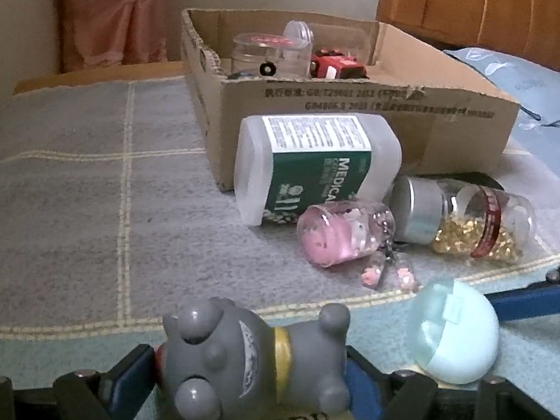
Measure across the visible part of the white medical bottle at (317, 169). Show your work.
Actual size ≈ 4.9 cm
Opposite edges: (315, 113), (319, 203)
Apparent size = sqrt((319 - 315)^2 + (203 - 113)^2) = 90 px
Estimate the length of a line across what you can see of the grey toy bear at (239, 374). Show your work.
Actual size ≈ 6.5 cm
Opposite edges: (157, 374), (343, 375)
Apparent size = sqrt((343 - 157)^2 + (375 - 374)^2) = 186 px
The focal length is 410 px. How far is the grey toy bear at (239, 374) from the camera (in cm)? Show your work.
Distance from the camera = focal length * actual size / apparent size = 410 * 6.5 / 186 = 14.3 cm
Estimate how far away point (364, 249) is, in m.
0.216
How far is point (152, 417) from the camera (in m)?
0.150
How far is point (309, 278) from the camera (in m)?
0.215
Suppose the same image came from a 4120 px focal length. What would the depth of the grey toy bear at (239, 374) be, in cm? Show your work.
Distance from the camera = focal length * actual size / apparent size = 4120 * 6.5 / 186 = 144.0 cm
